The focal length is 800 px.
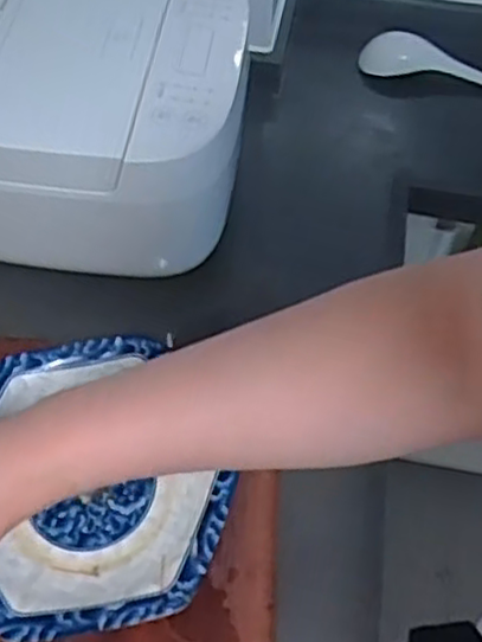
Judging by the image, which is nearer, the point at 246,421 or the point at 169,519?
the point at 246,421

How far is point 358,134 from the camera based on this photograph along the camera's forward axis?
86.2cm

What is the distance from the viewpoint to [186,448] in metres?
0.399

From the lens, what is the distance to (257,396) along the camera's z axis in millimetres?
390

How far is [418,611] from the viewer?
1.430 metres

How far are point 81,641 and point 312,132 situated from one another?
55.5cm

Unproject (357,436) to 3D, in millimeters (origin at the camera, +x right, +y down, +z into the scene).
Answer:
(57, 56, 401)

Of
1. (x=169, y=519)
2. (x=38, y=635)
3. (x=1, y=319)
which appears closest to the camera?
(x=38, y=635)

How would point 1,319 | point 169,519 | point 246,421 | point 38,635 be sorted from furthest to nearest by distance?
1. point 1,319
2. point 169,519
3. point 38,635
4. point 246,421

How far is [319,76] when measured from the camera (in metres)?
0.888

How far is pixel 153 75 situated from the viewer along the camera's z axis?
0.594m

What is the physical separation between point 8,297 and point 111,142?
0.964ft

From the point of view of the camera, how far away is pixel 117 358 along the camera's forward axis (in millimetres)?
633

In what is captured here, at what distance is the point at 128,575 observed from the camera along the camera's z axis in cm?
56.1

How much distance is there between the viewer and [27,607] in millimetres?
545

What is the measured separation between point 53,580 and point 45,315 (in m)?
0.321

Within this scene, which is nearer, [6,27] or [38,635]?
[38,635]

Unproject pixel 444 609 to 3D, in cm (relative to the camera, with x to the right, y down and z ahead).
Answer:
(34.9, 49.1, 143.6)

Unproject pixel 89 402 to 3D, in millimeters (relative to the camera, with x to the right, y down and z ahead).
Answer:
(-73, 38, 389)

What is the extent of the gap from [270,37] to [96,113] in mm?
319

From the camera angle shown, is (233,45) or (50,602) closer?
(50,602)

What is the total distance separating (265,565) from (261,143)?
45.5 centimetres

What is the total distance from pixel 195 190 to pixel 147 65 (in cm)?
10.3
